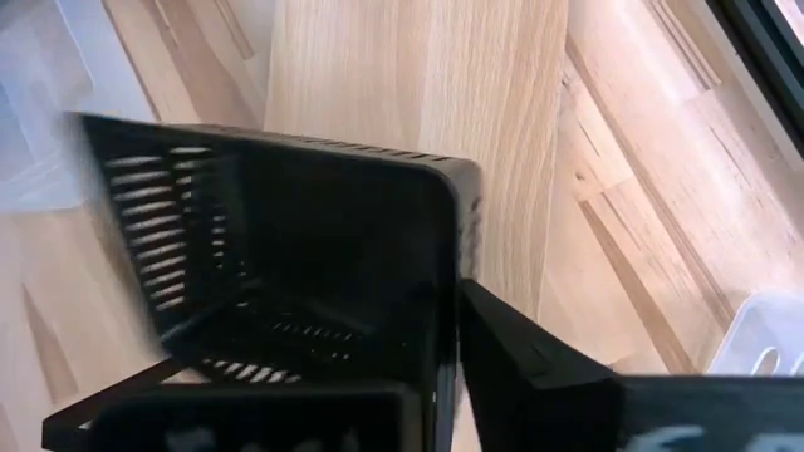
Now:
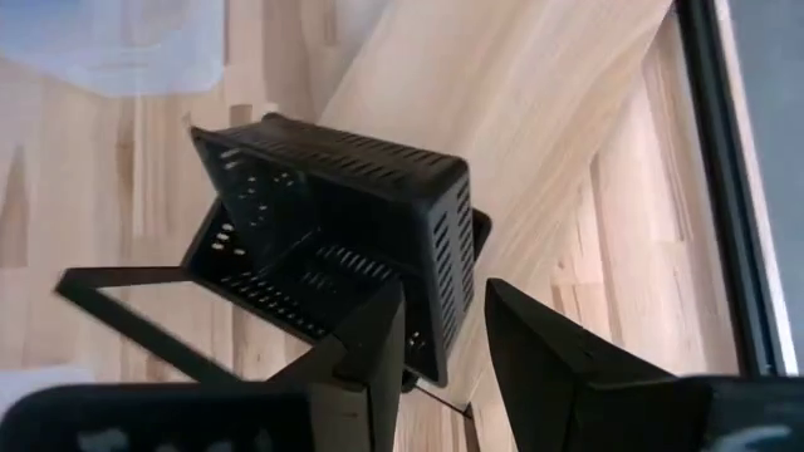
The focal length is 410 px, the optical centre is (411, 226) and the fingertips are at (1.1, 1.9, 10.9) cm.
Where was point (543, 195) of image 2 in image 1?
[525, 111]
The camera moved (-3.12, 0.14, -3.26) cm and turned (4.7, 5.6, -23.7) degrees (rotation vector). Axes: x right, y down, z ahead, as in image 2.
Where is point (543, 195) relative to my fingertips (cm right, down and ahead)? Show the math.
In image 1: (525, 111)
Lens distortion: small
Corrected for the turn = (525, 111) rotated by (-4.7, -5.6, 23.7) degrees = (511, 193)
Shift in x = 511 - 543 = -32 px
Pixels from centre = 511 - 411 = 100 px
Depth = (focal length · move right - pixels from centre · move ahead) / shift = (410 · (-3.12) - 100 · (-3.26)) / (-32) = (-1279.2 - (-326)) / (-32) = -953.2 / (-32) = 29.8 cm
Right of the camera = (x - centre x) · depth / focal length = (543 - 411) · 29.8 / 410 = 9.6 cm
Down from the camera = (y - centre y) · depth / focal length = (195 - 226) · 29.8 / 410 = -2.3 cm
From the fingertips = (right, down, depth) - fingertips = (9.6, -2.3, 29.8) - (1.1, 1.9, 10.9) = (8.5, -4.2, 18.9) cm
Between the fingers? no
